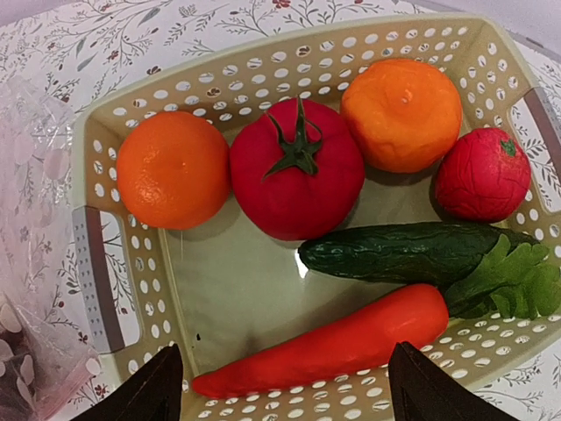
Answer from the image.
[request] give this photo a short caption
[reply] fruit and veg in a basket
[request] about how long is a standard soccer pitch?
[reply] it's usually around 105 metres long.
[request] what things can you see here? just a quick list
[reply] oranges, tomato, cucumber, leafy greens, red produce, basket, plastic bag
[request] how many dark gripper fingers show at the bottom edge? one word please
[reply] two
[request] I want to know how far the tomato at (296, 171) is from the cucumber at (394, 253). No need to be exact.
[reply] 0.07 m
